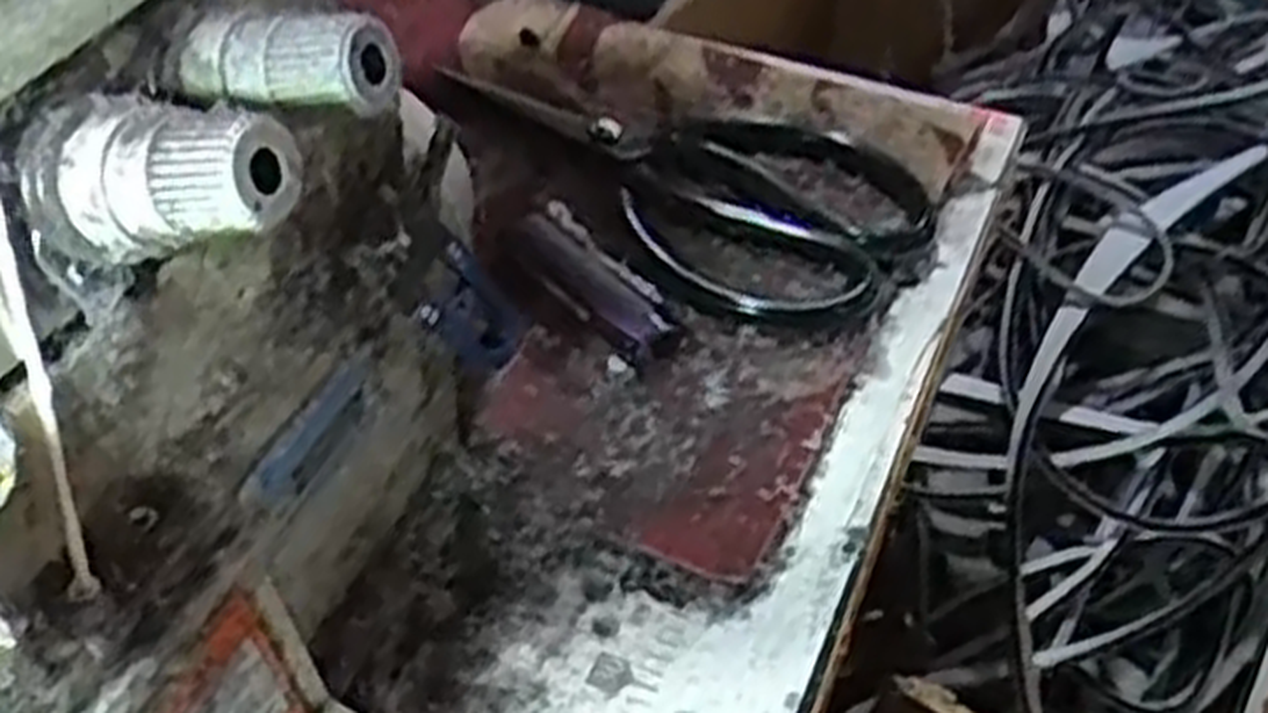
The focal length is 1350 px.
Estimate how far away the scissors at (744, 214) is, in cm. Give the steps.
Edges: (438, 70), (933, 233)
Physical size across the line of sight: about 20.2 cm
Size in pixels = sqrt((933 - 438)^2 + (233 - 70)^2) = 521 px
Depth = focal length * physical size / size in pixels = 1350 * 20.2 / 521 = 52.3 cm
